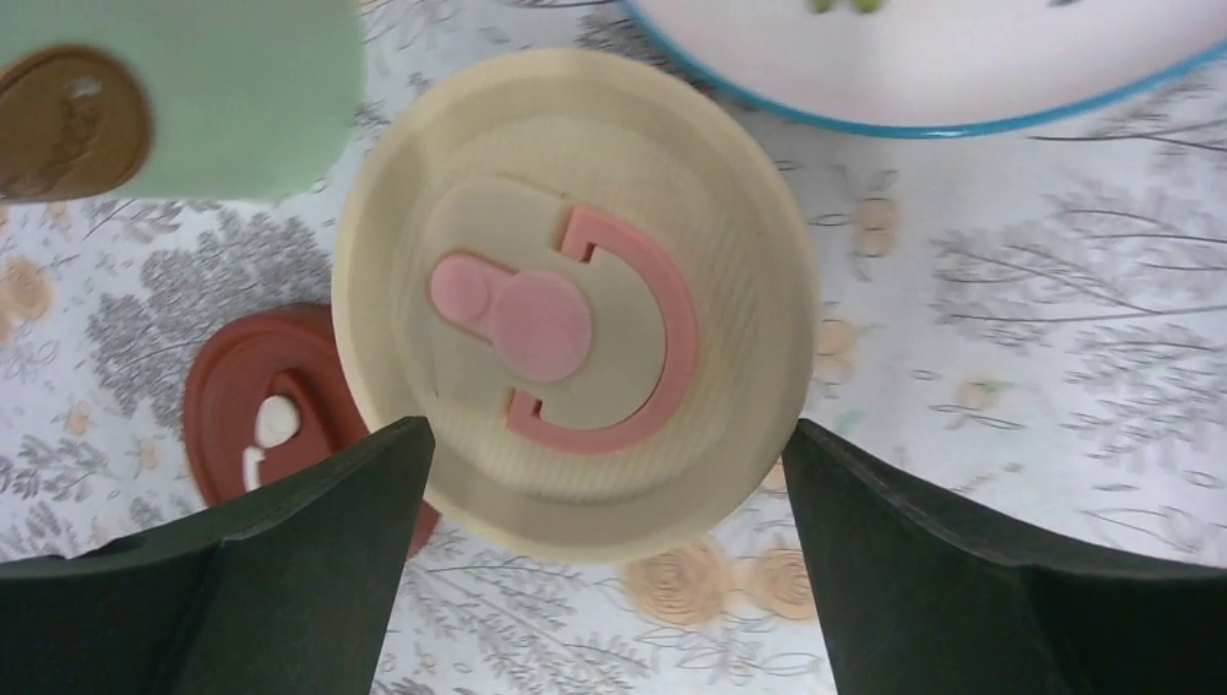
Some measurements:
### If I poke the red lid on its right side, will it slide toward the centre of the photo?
no

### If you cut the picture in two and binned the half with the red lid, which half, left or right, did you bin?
left

